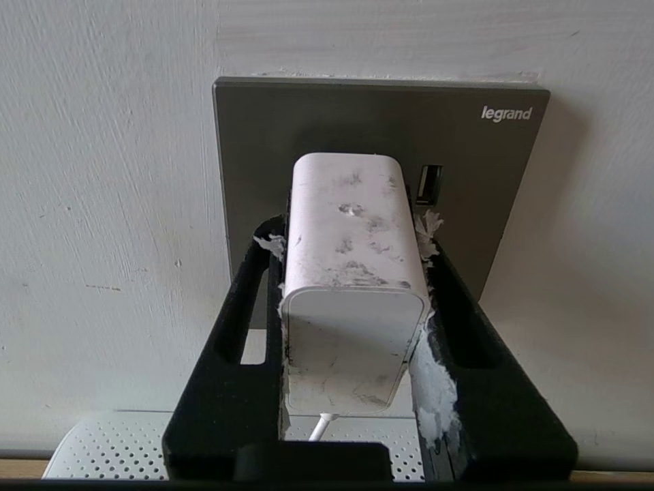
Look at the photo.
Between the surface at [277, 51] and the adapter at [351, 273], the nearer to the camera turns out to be the adapter at [351, 273].
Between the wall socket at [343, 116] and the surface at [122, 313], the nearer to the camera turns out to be the wall socket at [343, 116].
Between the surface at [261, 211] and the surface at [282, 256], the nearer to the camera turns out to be the surface at [282, 256].
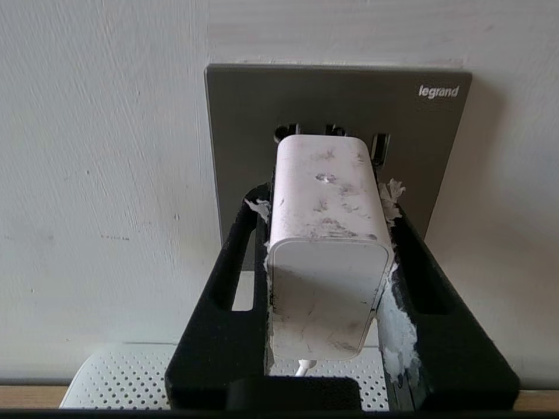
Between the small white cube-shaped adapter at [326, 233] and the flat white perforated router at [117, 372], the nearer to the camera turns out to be the small white cube-shaped adapter.
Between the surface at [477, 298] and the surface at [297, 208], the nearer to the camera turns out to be the surface at [297, 208].
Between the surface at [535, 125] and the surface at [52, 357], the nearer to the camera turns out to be the surface at [535, 125].
